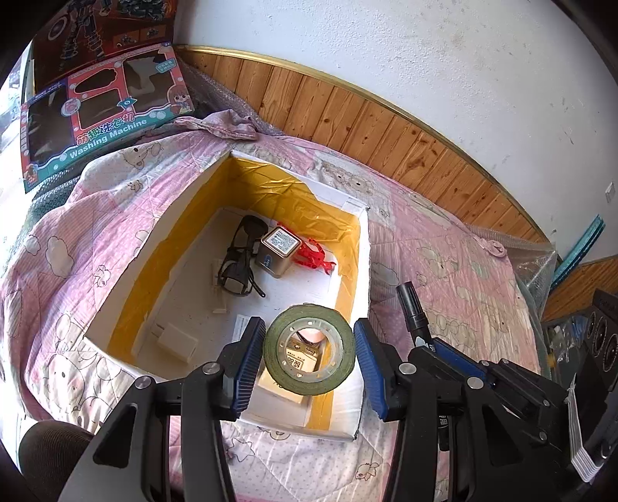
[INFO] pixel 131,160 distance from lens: 0.353 m.
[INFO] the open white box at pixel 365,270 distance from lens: 0.257 m.
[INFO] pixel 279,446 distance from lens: 0.209 m.
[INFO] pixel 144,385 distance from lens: 0.061 m.
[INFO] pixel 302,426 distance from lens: 0.234 m.
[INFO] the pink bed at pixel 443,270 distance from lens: 0.532 m.
